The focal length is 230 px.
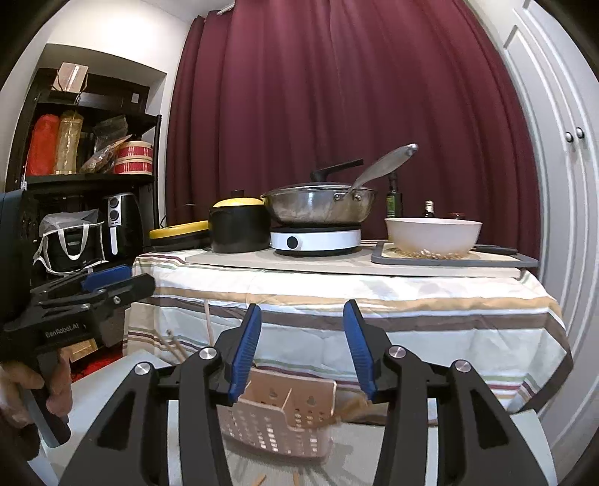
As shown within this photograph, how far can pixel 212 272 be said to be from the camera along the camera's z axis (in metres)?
0.562

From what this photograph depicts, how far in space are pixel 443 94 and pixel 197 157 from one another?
1218mm

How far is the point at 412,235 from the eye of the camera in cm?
41.4

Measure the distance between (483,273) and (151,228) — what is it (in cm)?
129.5

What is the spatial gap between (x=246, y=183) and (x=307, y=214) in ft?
2.077

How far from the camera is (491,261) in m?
0.361

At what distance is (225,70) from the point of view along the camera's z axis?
0.921m

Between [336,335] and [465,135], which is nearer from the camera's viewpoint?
[336,335]

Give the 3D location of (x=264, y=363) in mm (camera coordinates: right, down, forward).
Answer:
(-82, 252, 475)

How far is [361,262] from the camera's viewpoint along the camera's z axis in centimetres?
48.7

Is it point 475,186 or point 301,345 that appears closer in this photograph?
point 301,345

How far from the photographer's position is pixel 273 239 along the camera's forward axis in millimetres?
603

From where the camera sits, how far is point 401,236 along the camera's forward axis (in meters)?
0.445

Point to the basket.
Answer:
[288,406]

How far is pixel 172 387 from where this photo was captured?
0.215ft

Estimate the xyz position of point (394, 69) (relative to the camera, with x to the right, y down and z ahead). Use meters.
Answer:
(0.395, -0.777, 0.679)

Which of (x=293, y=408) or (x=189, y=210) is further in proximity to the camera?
(x=189, y=210)

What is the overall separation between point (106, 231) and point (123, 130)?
51.3 cm
